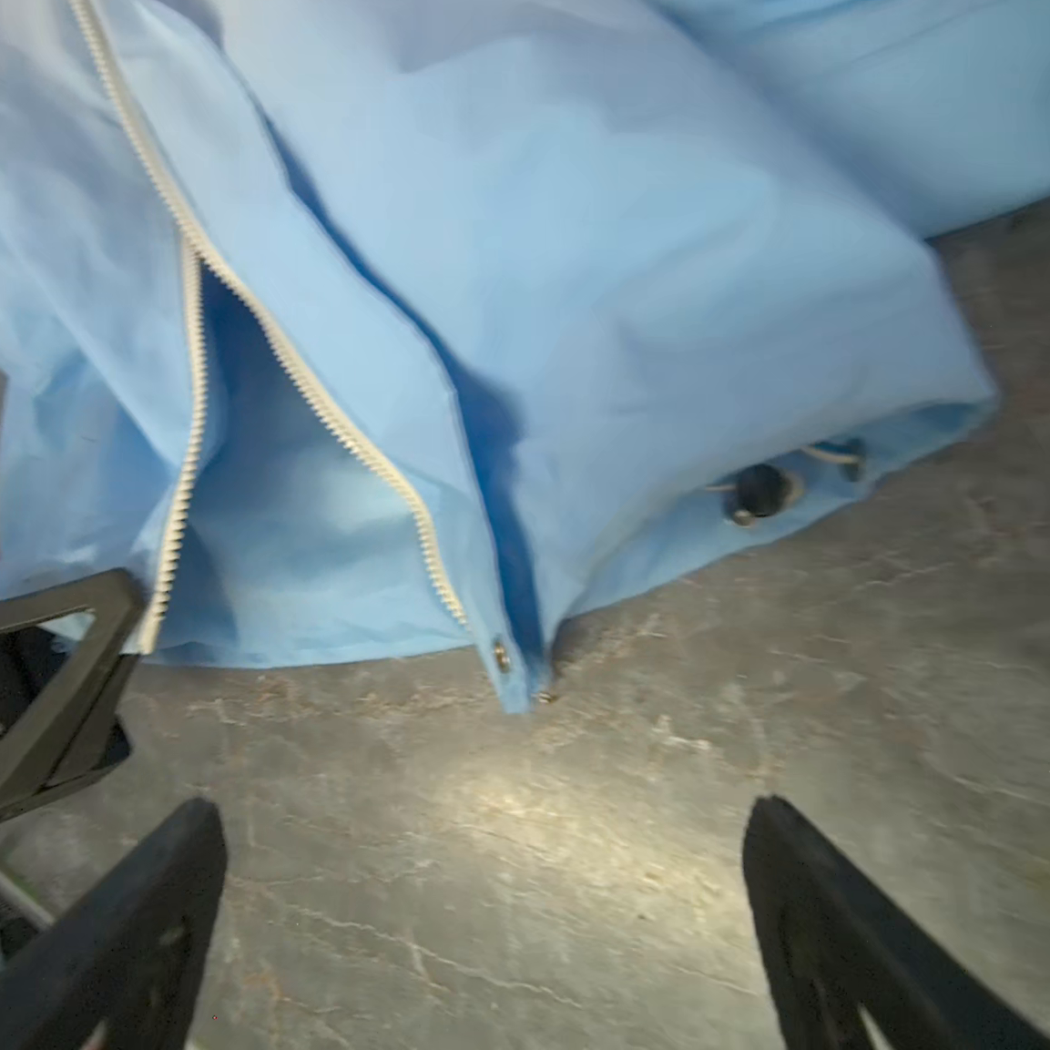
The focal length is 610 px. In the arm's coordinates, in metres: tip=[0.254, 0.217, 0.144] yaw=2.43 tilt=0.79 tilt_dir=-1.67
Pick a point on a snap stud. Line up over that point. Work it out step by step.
Snap stud: pixel (503, 655)
Spot straight below the gripper: (667, 696)
Error right in the picture ≈ -0.039 m
Error up in the picture ≈ 0.016 m
Picture right, in the arm's axes = (cos(yaw), sin(yaw)) = (cos(2.43), sin(2.43)) = (-0.757, 0.653)
Picture up, in the arm's axes = (-sin(yaw), cos(yaw)) = (-0.653, -0.757)
Move = error right × picture right + error up × picture up = -0.039 × (-0.757, 0.653) + 0.016 × (-0.653, -0.757) = (0.019, -0.038) m
Target = tip + move = (0.254, 0.217) + (0.019, -0.038) = (0.273, 0.179) m
Length of the move = √(0.019² + (-0.038)²) = 0.042 m
Lined up to begin with (within 0.02 m)? 0.042 ≥ 0.02, so no
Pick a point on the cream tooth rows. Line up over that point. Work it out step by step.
Cream tooth rows: pixel (197, 364)
Spot straight below the gripper: (667, 696)
Error right in the picture ≈ -0.152 m
Error up in the picture ≈ 0.113 m
Picture right, in the arm's axes = (cos(yaw), sin(yaw)) = (cos(2.43), sin(2.43)) = (-0.757, 0.653)
Picture up, in the arm's axes = (-sin(yaw), cos(yaw)) = (-0.653, -0.757)
Move = error right × picture right + error up × picture up = -0.152 × (-0.757, 0.653) + 0.113 × (-0.653, -0.757) = (0.041, -0.185) m
Target = tip + move = (0.254, 0.217) + (0.041, -0.185) = (0.295, 0.032) m
Length of the move = √(0.041² + (-0.185)²) = 0.189 m
Lined up to begin with (within 0.02 m)? 0.189 ≥ 0.02, so no
